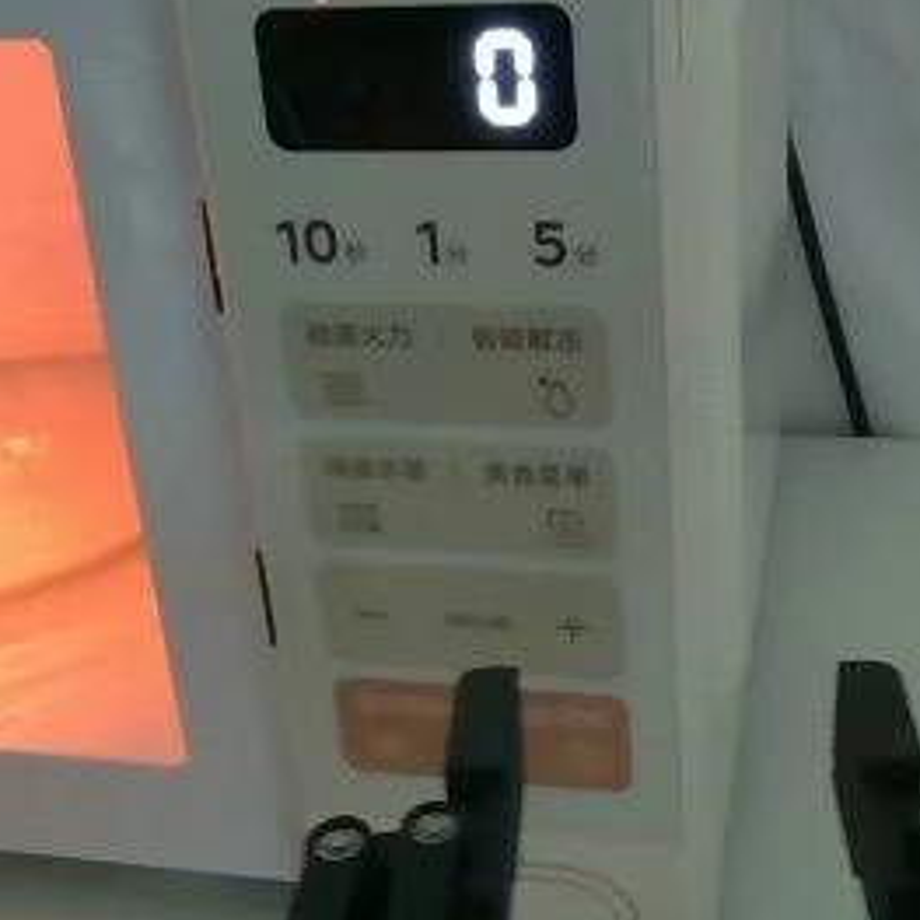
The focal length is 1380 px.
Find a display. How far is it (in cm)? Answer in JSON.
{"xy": [358, 78], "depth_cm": 22.3}
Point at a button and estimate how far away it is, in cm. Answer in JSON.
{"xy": [390, 617], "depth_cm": 26.0}
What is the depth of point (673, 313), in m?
0.230
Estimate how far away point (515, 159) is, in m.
0.224
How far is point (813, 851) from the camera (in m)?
0.354
